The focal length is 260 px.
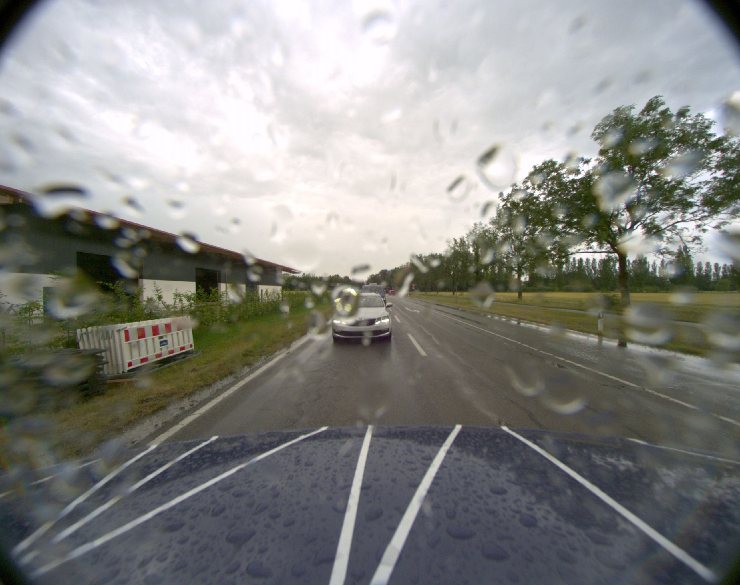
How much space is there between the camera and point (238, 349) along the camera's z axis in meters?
8.21

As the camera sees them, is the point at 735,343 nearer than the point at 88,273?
Yes

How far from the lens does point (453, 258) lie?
55225 mm

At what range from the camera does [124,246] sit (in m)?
24.8

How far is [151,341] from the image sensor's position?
20.6 ft

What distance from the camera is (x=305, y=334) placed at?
955cm

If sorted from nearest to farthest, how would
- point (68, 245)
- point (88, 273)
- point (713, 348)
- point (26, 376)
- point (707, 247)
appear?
1. point (26, 376)
2. point (713, 348)
3. point (707, 247)
4. point (68, 245)
5. point (88, 273)

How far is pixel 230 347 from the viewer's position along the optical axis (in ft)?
28.7

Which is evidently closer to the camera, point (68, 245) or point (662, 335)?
point (662, 335)

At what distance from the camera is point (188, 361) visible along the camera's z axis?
22.9ft

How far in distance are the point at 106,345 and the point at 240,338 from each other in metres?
5.11

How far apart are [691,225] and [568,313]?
37.2 feet

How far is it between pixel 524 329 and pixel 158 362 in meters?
10.8

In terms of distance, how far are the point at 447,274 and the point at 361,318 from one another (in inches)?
2662

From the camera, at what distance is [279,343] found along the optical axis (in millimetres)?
7733

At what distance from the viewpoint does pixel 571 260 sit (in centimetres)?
2384

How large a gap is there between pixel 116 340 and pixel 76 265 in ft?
79.1

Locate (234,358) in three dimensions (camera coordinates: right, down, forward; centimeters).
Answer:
(-316, 146, 600)

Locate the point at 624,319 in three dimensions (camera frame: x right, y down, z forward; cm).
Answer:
(1159, 112, 1189)

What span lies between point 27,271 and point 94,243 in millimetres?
5111

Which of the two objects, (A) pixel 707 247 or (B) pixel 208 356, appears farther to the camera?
(A) pixel 707 247

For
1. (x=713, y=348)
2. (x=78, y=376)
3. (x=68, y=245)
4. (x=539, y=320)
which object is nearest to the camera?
(x=78, y=376)

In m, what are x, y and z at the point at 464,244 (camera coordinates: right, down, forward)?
(15.75, -8.73, 44.26)
